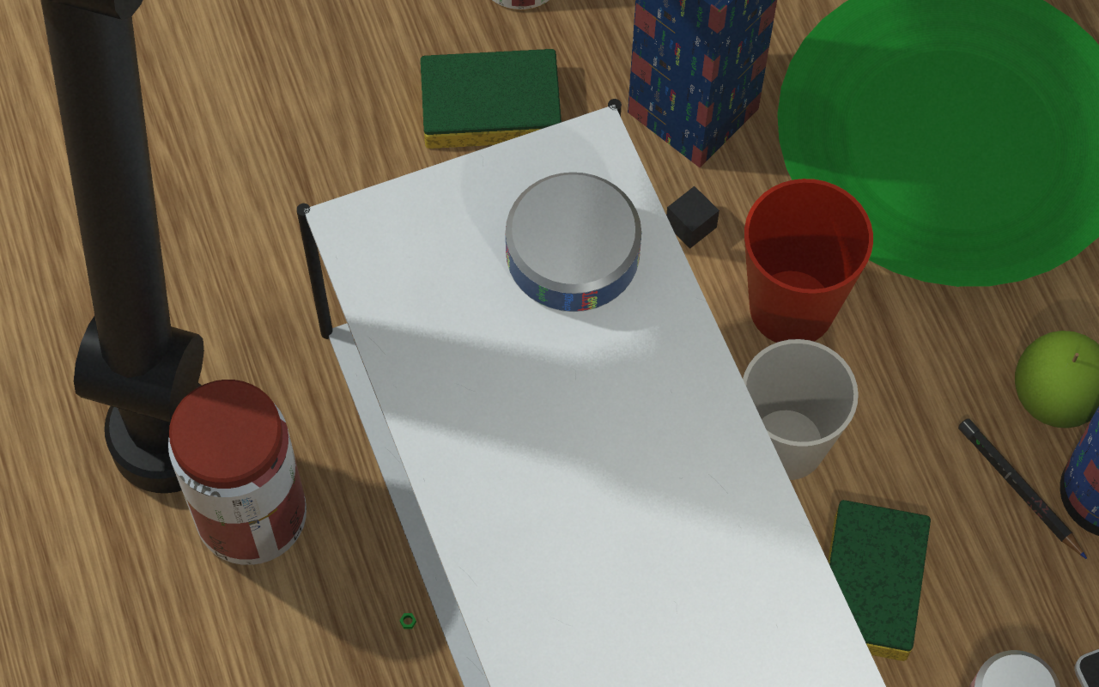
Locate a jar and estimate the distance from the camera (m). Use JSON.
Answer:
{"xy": [237, 471], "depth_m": 1.442}

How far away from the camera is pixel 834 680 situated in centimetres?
135.3

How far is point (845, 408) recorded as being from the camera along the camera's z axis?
1554mm

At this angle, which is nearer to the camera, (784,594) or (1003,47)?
(784,594)

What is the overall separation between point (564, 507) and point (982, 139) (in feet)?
1.684

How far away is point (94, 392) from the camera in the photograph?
1.482 m

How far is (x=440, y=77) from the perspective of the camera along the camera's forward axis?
1.711 meters

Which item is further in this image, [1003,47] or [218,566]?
[1003,47]

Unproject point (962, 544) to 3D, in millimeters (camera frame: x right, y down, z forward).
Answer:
(284, 138, 1587)

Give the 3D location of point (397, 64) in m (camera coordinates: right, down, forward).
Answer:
(-0.115, -0.211, 1.747)

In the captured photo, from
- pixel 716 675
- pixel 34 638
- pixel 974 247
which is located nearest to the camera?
pixel 716 675

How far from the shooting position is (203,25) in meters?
1.761

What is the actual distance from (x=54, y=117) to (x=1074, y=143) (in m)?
0.759

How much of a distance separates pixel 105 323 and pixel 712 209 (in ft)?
1.531

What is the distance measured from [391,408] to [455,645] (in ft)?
0.682

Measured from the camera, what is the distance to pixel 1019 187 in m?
1.701

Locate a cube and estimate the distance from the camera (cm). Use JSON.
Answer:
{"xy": [692, 216], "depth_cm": 166.3}

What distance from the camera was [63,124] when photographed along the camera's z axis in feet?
4.218

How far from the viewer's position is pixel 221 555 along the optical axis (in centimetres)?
156.6
